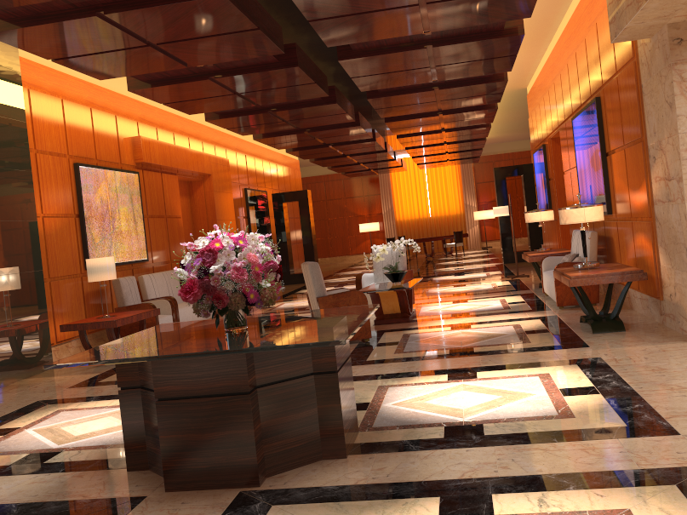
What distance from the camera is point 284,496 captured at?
12.3ft

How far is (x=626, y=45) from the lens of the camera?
25.1 feet

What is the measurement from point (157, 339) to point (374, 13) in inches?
157

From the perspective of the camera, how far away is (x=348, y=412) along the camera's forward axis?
447cm

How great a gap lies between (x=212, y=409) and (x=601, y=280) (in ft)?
15.1

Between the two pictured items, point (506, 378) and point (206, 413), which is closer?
point (206, 413)

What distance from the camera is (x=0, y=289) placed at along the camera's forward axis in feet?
27.0

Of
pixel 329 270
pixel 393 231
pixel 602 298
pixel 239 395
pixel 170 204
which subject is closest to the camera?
pixel 239 395

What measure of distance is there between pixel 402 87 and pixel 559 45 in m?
2.74

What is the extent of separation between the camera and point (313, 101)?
38.8 ft

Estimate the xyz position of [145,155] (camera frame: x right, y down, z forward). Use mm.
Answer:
(-3218, -1665, 12248)

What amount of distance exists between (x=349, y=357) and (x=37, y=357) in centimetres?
549

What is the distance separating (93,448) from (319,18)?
168 inches

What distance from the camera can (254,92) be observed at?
33.4 ft

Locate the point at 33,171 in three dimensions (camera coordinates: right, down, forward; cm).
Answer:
(-379, -105, 919)

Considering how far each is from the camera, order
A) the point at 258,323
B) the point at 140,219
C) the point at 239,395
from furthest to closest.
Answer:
the point at 140,219 > the point at 258,323 > the point at 239,395

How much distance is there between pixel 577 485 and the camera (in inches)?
137

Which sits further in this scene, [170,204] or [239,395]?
[170,204]

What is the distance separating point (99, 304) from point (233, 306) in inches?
265

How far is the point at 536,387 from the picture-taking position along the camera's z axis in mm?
5474

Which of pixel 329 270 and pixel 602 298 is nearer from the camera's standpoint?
pixel 602 298

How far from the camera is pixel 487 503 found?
3380 mm

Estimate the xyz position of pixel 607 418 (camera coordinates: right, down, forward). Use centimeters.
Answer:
(157, 95, 451)
